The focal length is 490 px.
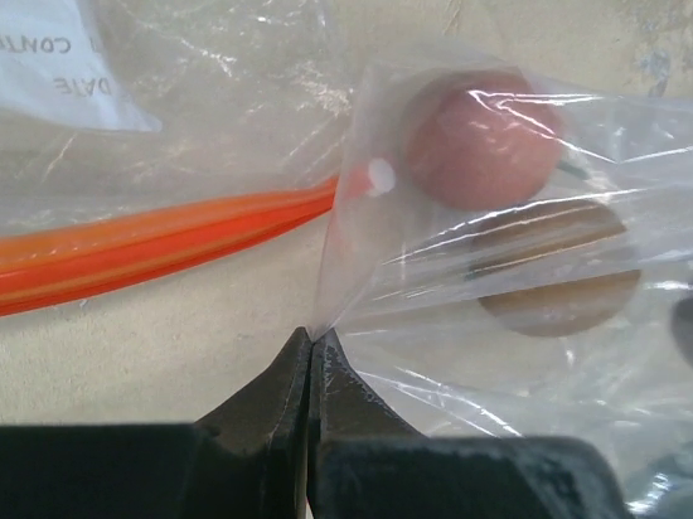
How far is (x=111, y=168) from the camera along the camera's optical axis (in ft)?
0.60

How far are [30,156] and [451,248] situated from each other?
0.594 ft

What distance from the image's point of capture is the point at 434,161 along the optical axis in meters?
0.23

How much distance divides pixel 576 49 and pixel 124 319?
266 mm

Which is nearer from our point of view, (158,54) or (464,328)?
(158,54)

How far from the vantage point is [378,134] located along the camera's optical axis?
224 millimetres

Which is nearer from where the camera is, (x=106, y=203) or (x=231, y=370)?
(x=106, y=203)

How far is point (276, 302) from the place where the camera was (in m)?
0.22

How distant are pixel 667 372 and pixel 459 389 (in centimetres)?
18.3

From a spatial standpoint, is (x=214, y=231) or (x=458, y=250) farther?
(x=458, y=250)

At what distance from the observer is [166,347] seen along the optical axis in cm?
20.5

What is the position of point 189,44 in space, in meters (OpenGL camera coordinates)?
(-0.061, 0.083, -0.187)

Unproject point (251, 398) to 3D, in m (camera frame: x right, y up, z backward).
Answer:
(-0.017, -0.025, -0.089)

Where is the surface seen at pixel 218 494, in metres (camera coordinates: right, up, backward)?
(-0.012, -0.022, -0.046)

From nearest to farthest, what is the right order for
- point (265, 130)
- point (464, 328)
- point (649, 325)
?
point (265, 130) < point (464, 328) < point (649, 325)

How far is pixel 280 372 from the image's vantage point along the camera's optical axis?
104 mm

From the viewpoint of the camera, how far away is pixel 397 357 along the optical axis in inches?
9.96

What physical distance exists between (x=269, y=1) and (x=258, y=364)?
15.5 cm

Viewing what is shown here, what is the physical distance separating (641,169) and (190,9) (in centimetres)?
26.8

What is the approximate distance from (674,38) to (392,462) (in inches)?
14.21

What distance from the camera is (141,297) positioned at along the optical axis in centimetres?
19.7

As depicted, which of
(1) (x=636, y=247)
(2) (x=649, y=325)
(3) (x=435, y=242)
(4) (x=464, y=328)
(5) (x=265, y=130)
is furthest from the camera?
(2) (x=649, y=325)

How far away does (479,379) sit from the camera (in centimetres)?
28.2
